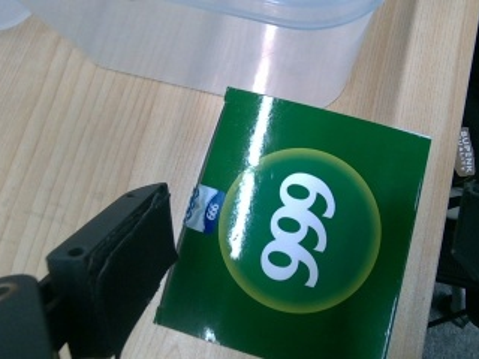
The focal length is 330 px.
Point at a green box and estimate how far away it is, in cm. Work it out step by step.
Position in the image: (283, 287)
Edges: (191, 206), (405, 262)
Size in pixels = sqrt((405 - 191)^2 + (262 - 206)^2) = 221 px
Physical size ≈ 7.4 cm
Distance = focal length * physical size / size in pixels = 330 * 7.4 / 221 = 11.0 cm
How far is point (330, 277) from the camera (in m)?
0.105
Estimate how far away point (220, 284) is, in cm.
10.6
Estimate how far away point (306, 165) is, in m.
0.112
